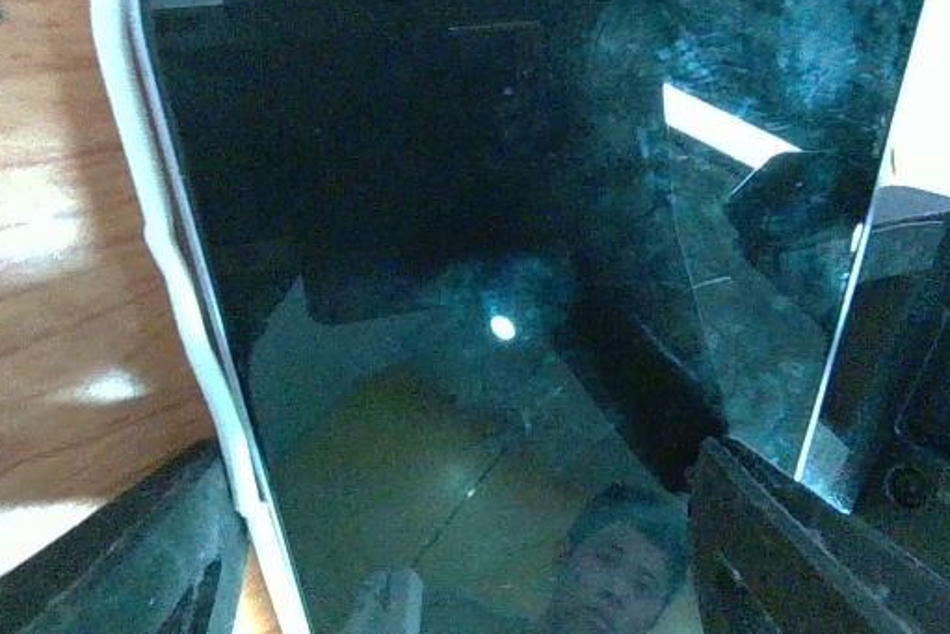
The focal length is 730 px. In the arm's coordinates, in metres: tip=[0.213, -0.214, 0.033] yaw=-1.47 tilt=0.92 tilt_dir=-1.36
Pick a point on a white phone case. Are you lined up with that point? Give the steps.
White phone case: pixel (129, 49)
Going straight down, the gripper lands at: (467, 484)
Offset right in the picture ≈ -0.027 m
Offset up in the picture ≈ 0.057 m
Picture right, in the arm's axes = (cos(yaw), sin(yaw)) = (cos(-1.47), sin(-1.47)) = (0.101, -0.995)
Picture up, in the arm's axes = (-sin(yaw), cos(yaw)) = (0.995, 0.101)
Move = offset right × picture right + offset up × picture up = -0.027 × (0.101, -0.995) + 0.057 × (0.995, 0.101) = (0.054, 0.033) m
Target = tip + move = (0.213, -0.214) + (0.054, 0.033) = (0.267, -0.181) m
Distance to move = √(0.054² + 0.033²) = 0.063 m
Lined up (within 0.02 m)? 0.063 ≥ 0.02, so no
